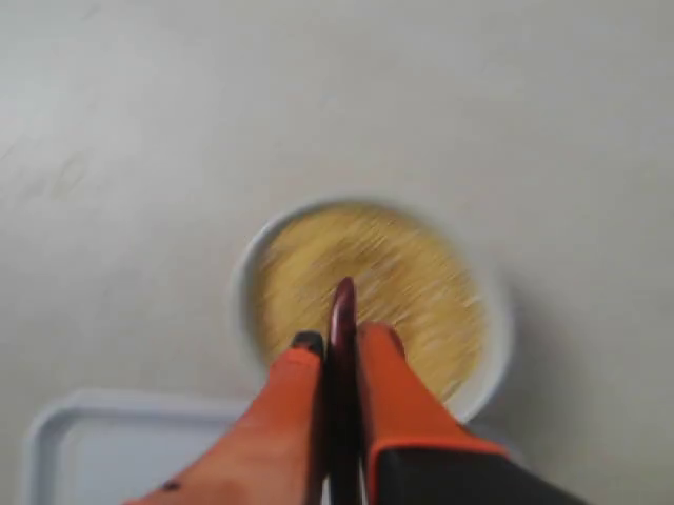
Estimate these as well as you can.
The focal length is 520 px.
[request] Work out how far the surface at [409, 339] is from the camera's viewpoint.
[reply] around 0.251 metres
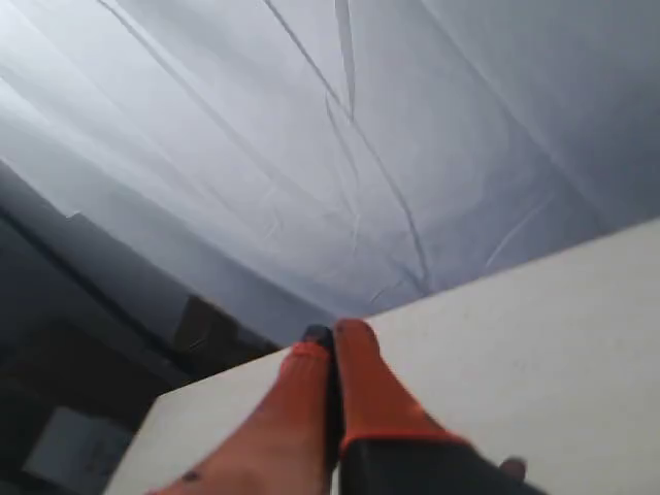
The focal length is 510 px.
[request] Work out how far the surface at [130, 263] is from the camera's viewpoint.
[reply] around 0.940 metres
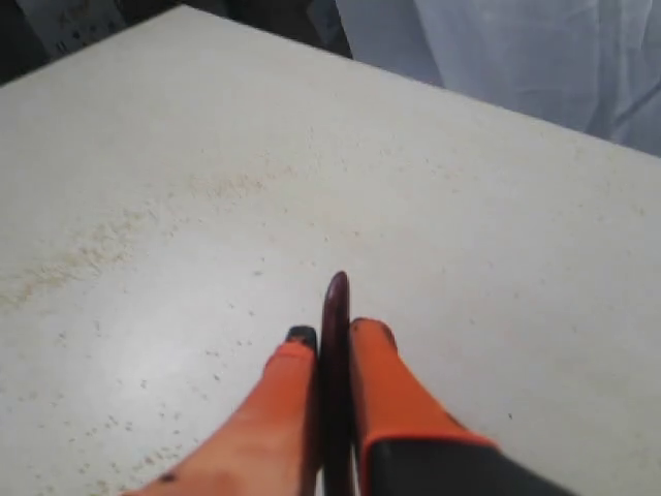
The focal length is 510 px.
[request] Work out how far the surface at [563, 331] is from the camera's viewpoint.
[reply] around 0.250 metres
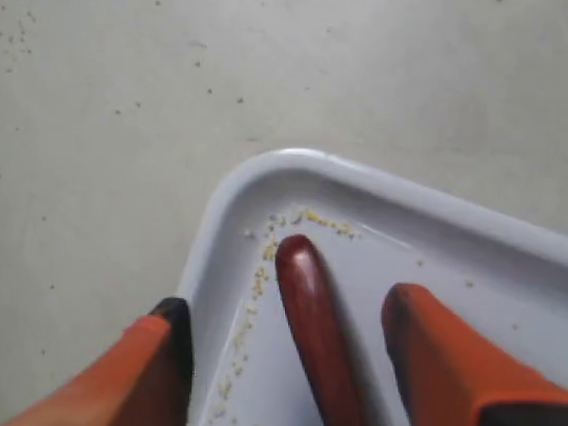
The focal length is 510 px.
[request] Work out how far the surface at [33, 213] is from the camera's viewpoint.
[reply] around 0.207 metres
